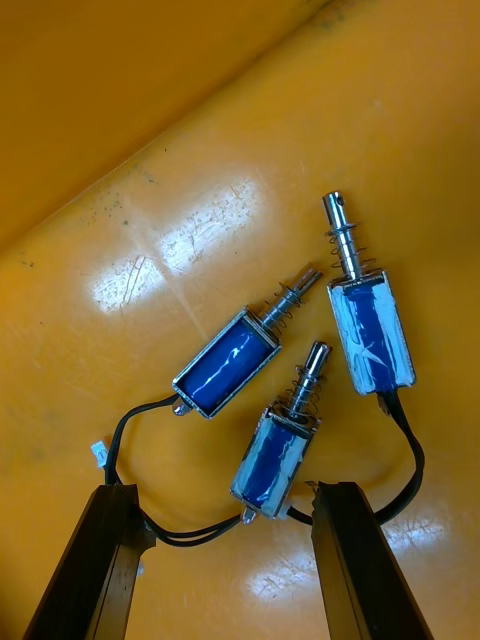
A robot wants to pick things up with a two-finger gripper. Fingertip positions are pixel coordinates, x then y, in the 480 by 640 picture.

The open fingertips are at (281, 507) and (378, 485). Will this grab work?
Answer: No

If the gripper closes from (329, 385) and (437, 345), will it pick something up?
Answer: Yes

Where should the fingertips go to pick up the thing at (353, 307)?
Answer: [[299, 340], [440, 305]]

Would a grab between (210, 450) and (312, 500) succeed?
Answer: Yes

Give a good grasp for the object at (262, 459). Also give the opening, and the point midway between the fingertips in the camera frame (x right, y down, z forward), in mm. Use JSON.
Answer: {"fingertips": [[189, 459], [373, 435]], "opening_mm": 58, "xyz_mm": [14, 43, 121]}

